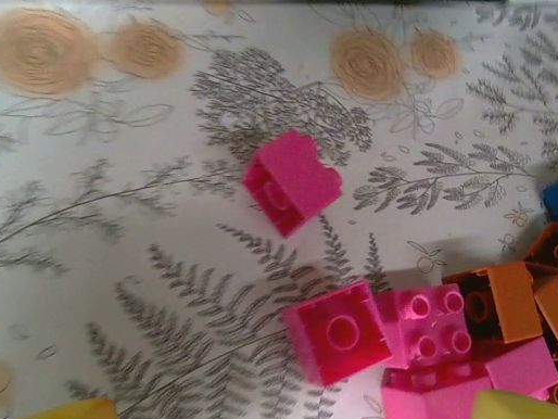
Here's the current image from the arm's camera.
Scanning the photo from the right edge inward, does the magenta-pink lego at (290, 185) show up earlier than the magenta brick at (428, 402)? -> no
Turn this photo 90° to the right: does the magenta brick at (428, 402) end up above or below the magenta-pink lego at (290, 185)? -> below
